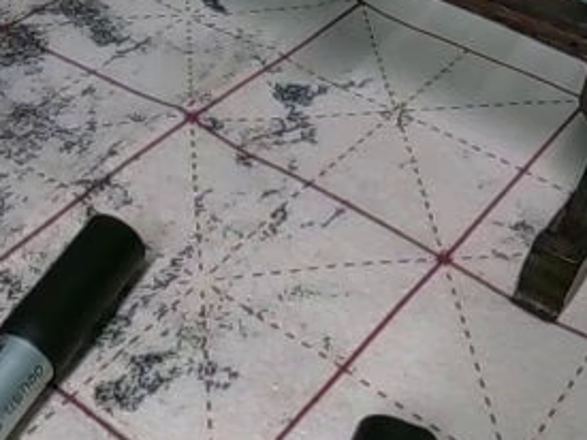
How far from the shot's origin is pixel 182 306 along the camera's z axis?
0.232 metres

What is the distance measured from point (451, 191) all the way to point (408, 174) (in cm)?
1.5

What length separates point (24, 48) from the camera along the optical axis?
1.053 ft

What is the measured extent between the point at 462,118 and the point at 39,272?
0.149 m

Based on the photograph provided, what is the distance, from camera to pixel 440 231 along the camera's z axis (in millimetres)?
253

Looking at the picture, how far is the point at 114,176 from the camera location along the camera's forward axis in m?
0.269

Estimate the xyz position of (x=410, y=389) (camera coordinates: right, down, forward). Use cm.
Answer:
(3.0, 4.4, 21.2)

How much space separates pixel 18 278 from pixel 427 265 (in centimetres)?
11.7

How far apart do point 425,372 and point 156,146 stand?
0.120 meters

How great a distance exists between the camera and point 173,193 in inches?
10.39

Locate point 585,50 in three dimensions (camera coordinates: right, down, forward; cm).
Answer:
(7.9, -4.6, 23.0)

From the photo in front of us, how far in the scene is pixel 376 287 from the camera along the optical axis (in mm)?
237

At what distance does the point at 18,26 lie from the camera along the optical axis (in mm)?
331

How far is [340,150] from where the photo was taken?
0.917ft

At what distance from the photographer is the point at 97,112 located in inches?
11.54

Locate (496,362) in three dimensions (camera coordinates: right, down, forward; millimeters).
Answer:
(54, 38, 219)

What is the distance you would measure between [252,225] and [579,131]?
0.392 feet
